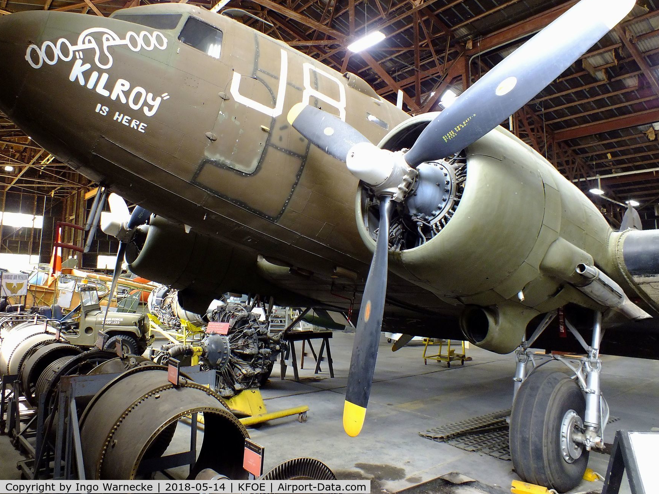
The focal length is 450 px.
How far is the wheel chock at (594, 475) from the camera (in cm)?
514.5
